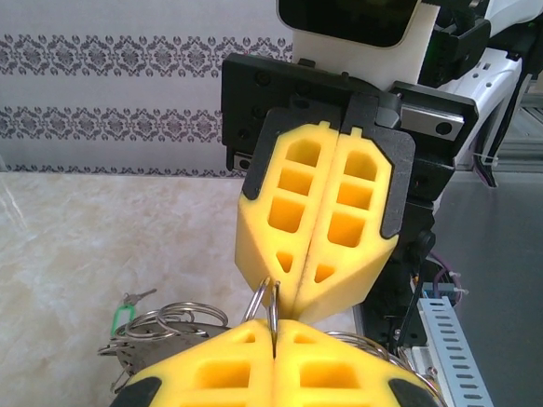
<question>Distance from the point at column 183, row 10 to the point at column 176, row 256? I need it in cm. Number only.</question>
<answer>39.7</answer>
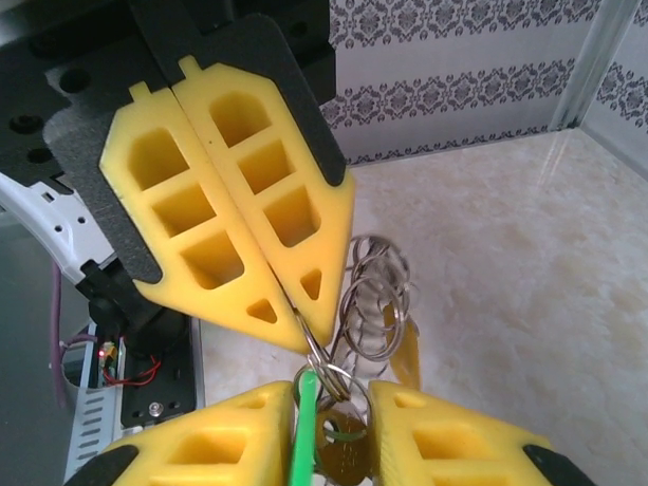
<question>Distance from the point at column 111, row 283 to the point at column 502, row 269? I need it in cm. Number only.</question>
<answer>45.0</answer>
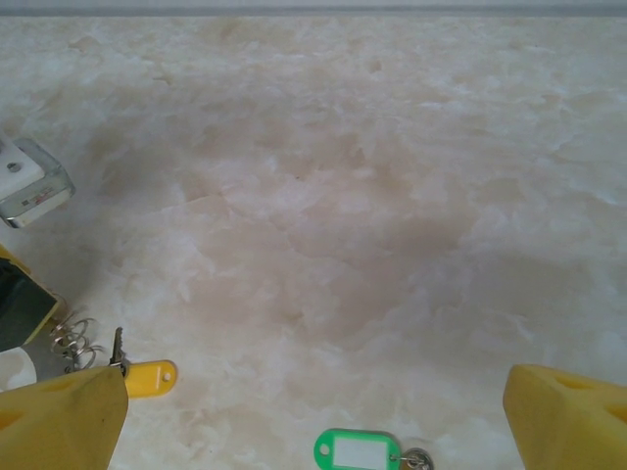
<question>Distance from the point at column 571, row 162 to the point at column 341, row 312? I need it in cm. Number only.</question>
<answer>21.2</answer>
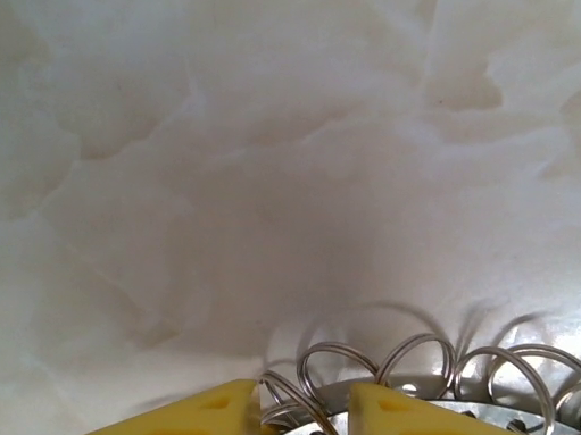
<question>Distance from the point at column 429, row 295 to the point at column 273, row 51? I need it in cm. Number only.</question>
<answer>6.1</answer>
